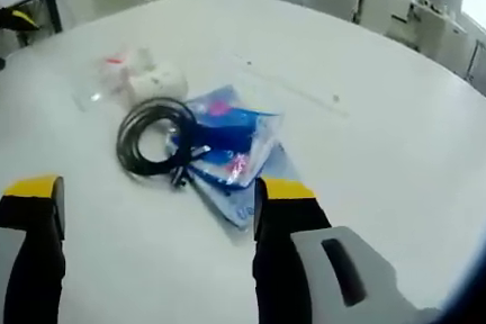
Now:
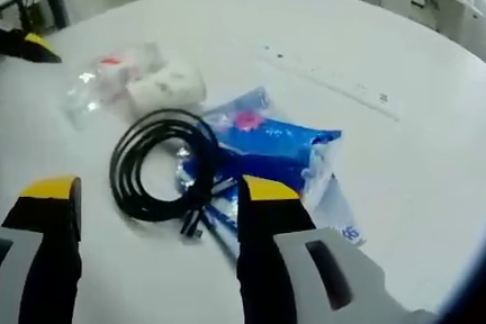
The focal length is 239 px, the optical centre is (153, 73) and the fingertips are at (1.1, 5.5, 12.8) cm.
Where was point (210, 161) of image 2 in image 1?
[190, 134]
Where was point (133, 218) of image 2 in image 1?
[132, 176]
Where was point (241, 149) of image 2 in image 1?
[212, 123]
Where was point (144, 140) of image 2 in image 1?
[141, 120]
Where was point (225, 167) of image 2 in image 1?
[200, 137]
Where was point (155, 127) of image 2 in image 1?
[150, 111]
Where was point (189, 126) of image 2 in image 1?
[176, 111]
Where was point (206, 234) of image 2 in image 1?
[188, 185]
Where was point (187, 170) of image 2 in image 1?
[173, 141]
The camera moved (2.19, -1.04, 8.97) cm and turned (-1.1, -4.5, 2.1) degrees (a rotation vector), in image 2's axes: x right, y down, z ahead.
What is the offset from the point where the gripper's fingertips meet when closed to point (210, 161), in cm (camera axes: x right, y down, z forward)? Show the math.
Match in image 1: (190, 134)
Lens distortion: too large to triangulate
Depth by eye: about 19.3 cm
Right of the camera: about 5.0 cm
Down from the camera: about 7.7 cm
From the fingertips = (right, down, depth) - fingertips = (5.0, 7.7, 19.3) - (1.1, 5.5, 12.8) = (3.9, 2.2, 6.5) cm
Between the fingers? no
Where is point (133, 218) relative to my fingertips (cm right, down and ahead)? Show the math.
Match in image 1: (132, 176)
Lens distortion: too large to triangulate
Depth by eye: about 18.7 cm
Right of the camera: about -1.8 cm
Down from the camera: about 13.2 cm
From the fingertips = (right, down, depth) - fingertips = (-1.8, 13.2, 18.7) - (1.1, 5.5, 12.8) = (-2.9, 7.7, 5.9) cm
Between the fingers? no
